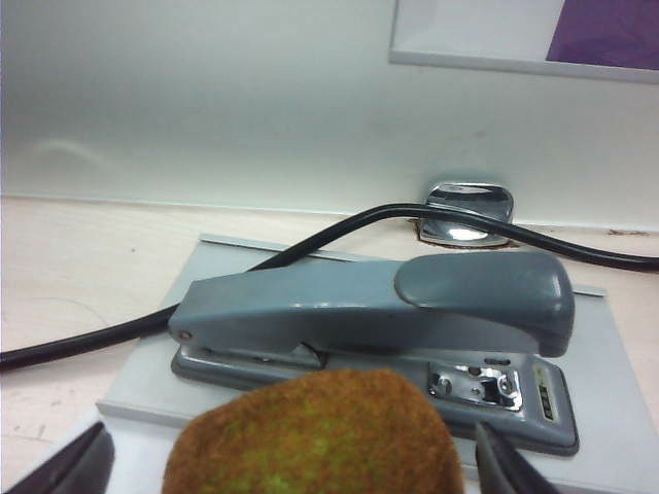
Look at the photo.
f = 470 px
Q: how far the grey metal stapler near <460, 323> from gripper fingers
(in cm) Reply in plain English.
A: Estimated at 5.6 cm.
